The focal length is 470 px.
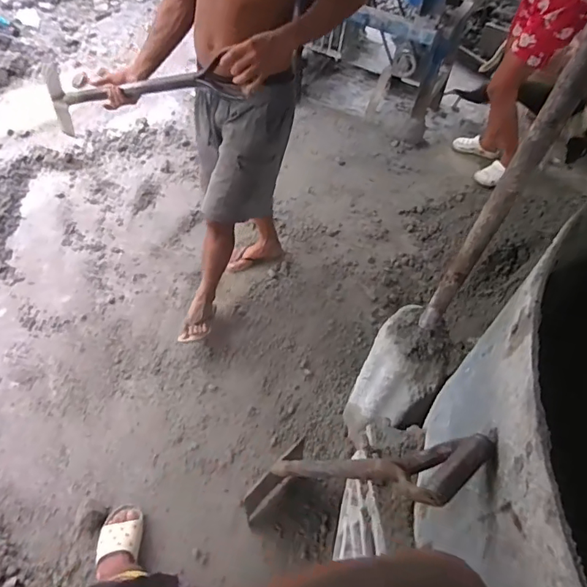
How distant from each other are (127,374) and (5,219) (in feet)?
3.398

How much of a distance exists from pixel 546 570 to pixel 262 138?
3.787ft

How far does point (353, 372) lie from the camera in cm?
179.9

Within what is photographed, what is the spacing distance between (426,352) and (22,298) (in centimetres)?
160.4

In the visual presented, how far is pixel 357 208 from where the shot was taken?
2463 mm

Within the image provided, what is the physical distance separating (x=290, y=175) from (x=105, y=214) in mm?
968

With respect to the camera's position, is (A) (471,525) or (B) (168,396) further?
(B) (168,396)

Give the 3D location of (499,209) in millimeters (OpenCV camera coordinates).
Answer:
(365, -149, 842)

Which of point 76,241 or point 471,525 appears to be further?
point 76,241

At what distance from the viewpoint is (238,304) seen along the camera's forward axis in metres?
1.959

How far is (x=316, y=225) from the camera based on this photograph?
2338 mm

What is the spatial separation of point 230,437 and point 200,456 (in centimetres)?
11.4

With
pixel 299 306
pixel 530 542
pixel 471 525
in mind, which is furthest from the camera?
pixel 299 306

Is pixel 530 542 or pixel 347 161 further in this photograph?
pixel 347 161

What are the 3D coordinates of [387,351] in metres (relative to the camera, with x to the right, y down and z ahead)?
(0.240, 0.148, 1.210)

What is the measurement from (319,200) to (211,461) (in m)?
1.441

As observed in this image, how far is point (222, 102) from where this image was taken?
1.312 meters

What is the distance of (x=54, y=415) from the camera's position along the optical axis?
5.234 ft

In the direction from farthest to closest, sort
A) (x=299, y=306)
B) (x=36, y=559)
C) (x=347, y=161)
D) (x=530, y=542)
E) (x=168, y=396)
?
(x=347, y=161), (x=299, y=306), (x=168, y=396), (x=36, y=559), (x=530, y=542)

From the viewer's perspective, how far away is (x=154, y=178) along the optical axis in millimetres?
2475

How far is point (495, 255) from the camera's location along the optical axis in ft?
6.619

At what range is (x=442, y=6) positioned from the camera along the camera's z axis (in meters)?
2.243

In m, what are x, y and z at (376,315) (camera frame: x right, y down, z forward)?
(0.350, 0.094, 1.998)
